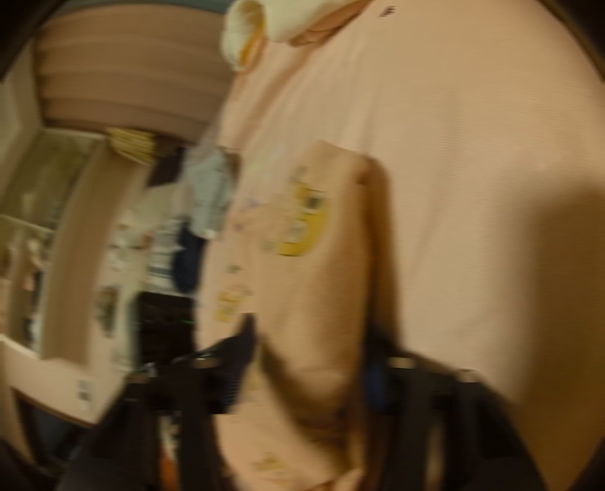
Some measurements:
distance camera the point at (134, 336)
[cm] 17.4 centimeters
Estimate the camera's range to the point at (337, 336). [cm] 8.8 centimeters
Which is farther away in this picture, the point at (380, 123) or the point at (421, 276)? the point at (380, 123)
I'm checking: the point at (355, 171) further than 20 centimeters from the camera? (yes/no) no
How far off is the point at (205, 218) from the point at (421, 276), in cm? 66.3 centimeters
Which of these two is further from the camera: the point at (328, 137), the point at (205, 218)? the point at (205, 218)
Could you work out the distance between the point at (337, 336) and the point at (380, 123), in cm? 12.0 centimeters
